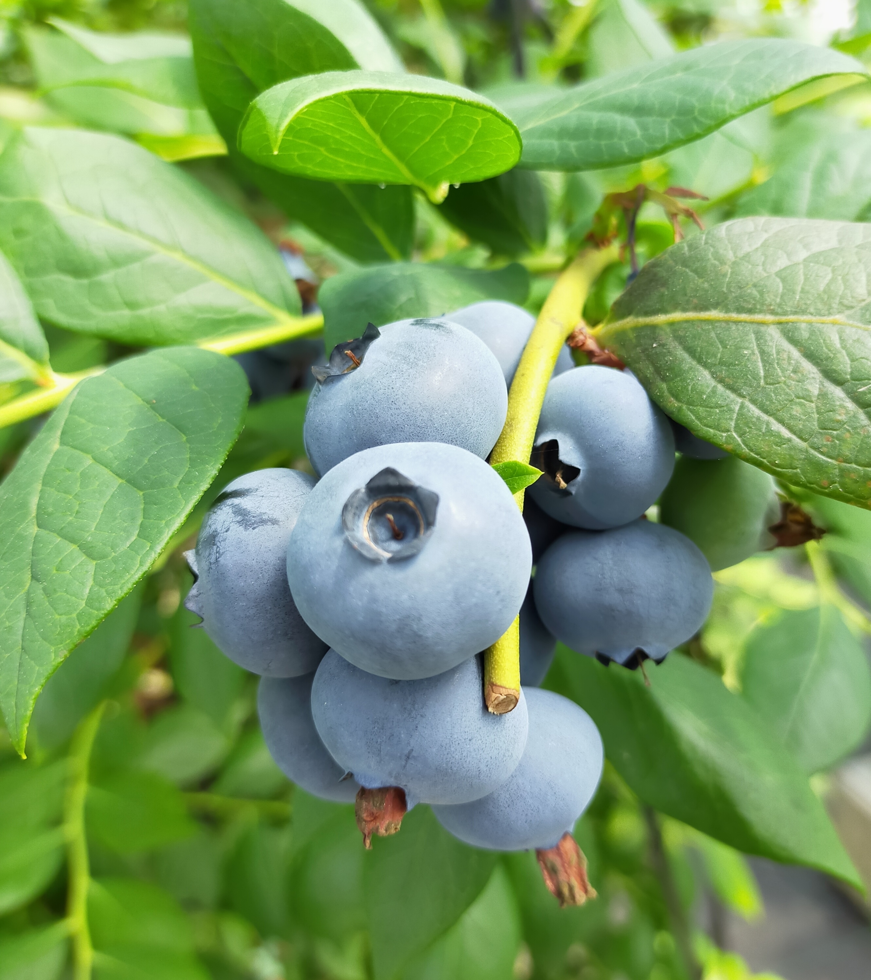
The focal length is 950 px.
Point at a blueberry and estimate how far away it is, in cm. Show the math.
Position in the image: (409, 558)
Endpoints: (293, 597), (521, 520)
Apparent size = √((521 - 293)² + (597 - 520)²) = 241 px
Physical size ≈ 1.6 cm
Depth = focal length · physical size / apparent size = 950 · 1.6 / 241 = 6.3 cm
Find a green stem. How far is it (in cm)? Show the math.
Position in the image: (527, 425)
Endpoints: (487, 708), (586, 249)
Apparent size = √((586 - 487)² + (708 - 249)²) = 470 px
Physical size ≈ 3.9 cm
Depth = focal length · physical size / apparent size = 950 · 3.9 / 470 = 7.9 cm
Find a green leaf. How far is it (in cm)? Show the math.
Position in the image: (704, 759)
Endpoints: (560, 650), (857, 876)
Apparent size = √((857 - 560)² + (876 - 650)²) = 373 px
Physical size ≈ 4.2 cm
Depth = focal length · physical size / apparent size = 950 · 4.2 / 373 = 10.7 cm
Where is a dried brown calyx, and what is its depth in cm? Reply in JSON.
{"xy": [566, 872], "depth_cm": 8.2}
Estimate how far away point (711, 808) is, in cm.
10.4
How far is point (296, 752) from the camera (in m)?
0.080
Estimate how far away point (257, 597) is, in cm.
7.2
